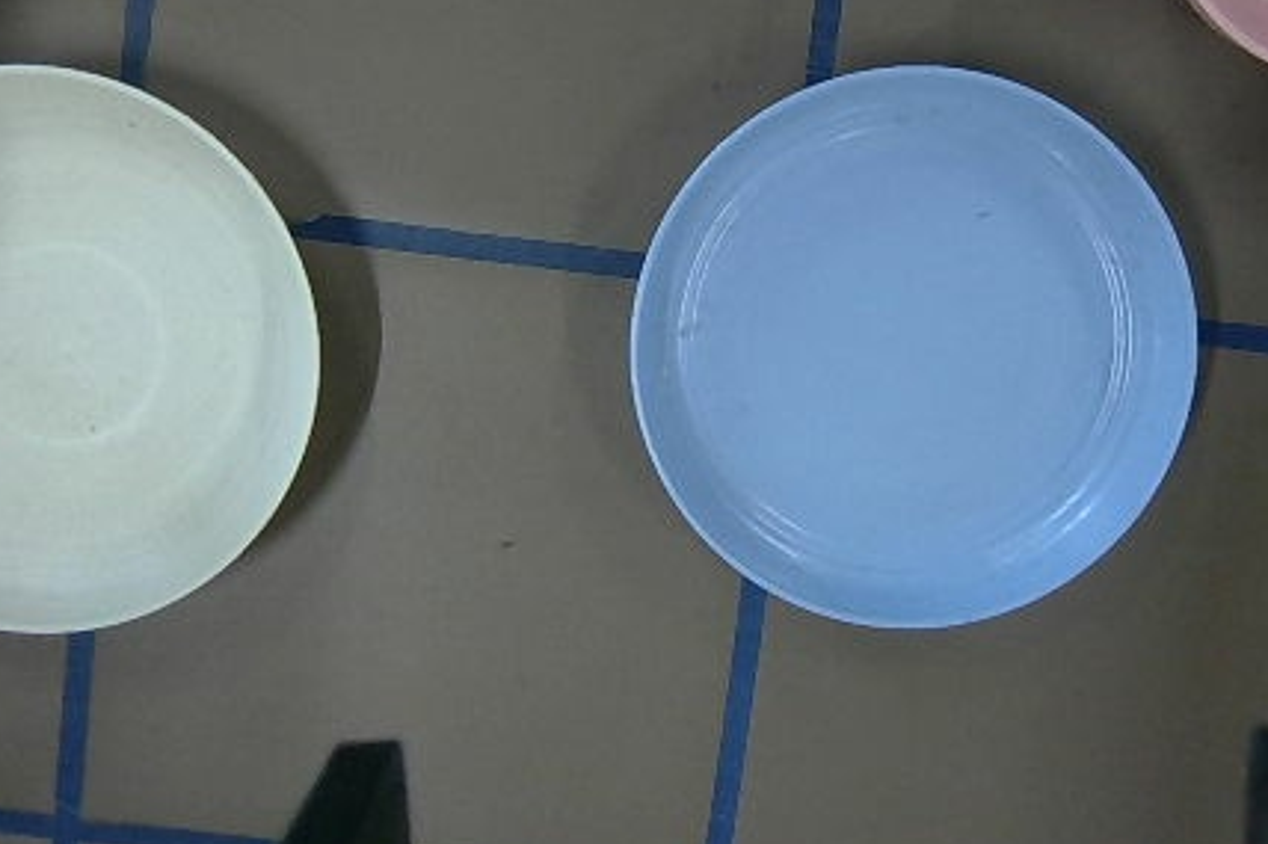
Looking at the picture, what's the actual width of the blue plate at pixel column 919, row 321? The blue plate at pixel column 919, row 321 is roughly 201 millimeters across.
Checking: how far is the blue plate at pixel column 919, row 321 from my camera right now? Seen from the camera, the blue plate at pixel column 919, row 321 lies at a depth of 506 millimeters.
